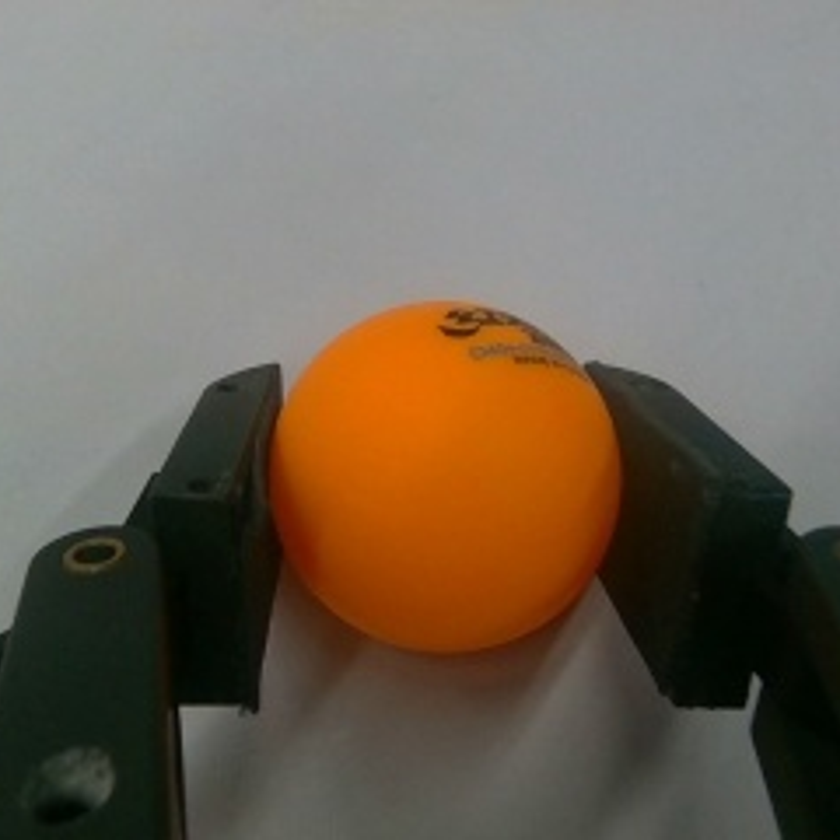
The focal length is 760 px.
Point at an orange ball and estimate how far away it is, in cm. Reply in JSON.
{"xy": [442, 446], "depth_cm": 7.2}
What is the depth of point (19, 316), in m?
0.125
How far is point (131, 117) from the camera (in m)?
0.148
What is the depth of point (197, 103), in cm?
15.0
